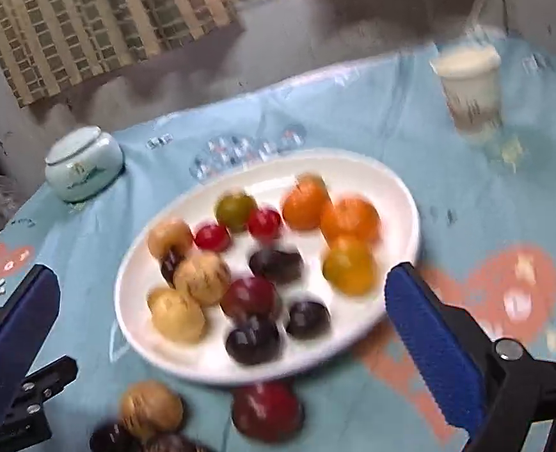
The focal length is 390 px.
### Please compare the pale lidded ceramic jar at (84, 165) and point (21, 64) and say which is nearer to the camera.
pale lidded ceramic jar at (84, 165)

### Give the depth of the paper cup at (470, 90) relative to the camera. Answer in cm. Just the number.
32.8

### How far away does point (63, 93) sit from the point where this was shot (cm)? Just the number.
120.8

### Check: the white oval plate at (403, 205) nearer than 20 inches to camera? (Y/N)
Y

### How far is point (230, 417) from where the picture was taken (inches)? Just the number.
9.3

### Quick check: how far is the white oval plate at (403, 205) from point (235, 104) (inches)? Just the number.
16.9

